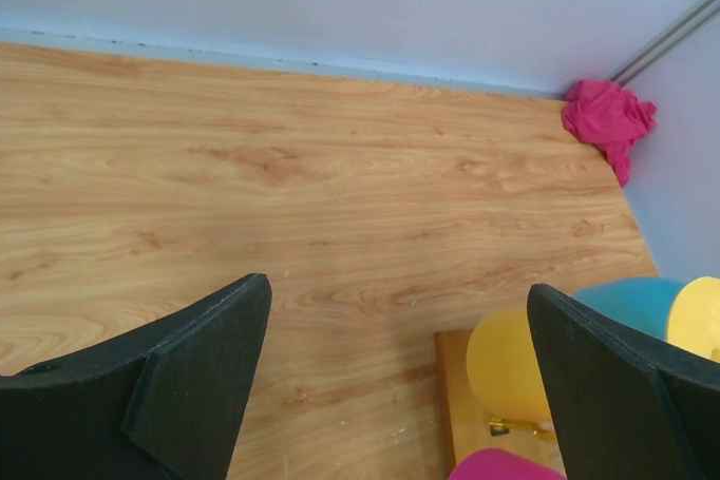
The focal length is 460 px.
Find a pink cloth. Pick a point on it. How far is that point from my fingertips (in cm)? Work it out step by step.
Where the fingertips would meet: at (396, 288), depth: about 14.9 cm
Pink cloth: at (606, 116), depth: about 86.1 cm
Forward = object depth - fingertip depth = 86.1 - 14.9 = 71.2 cm
Right of the fingertips: about 39.6 cm
Down from the fingertips: about -23.7 cm
Total distance = sqrt(forward^2 + right^2 + down^2) = sqrt(71.2^2 + 39.6^2 + (-23.7)^2) = 84.8 cm
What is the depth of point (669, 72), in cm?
85.4
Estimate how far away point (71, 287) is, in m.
0.42
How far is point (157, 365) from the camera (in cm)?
8.3
